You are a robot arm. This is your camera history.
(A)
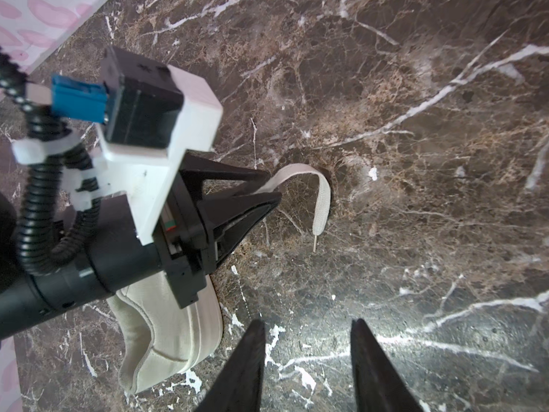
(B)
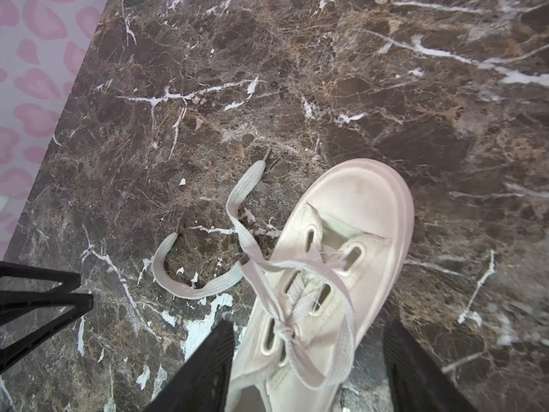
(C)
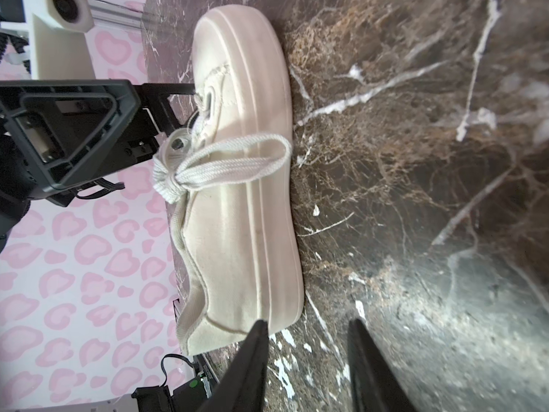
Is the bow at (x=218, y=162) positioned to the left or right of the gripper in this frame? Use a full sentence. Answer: To reach the bow at (x=218, y=162), the hand has to go left.
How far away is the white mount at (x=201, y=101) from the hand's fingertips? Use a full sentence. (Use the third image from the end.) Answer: Measured at the fingertips, my distance to the white mount at (x=201, y=101) is 4 inches.
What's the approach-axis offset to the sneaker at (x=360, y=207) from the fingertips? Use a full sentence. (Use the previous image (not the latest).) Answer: Projected onto the approach axis, the distance from the fingertips to the sneaker at (x=360, y=207) comes to 3 inches.
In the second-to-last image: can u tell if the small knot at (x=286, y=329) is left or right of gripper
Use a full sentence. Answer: With respect to the fingers, the small knot at (x=286, y=329) is located on the left.
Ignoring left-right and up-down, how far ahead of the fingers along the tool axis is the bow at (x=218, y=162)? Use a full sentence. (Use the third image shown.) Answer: Measured along the approach axis, the fingertips are short of the bow at (x=218, y=162) by 4 inches.
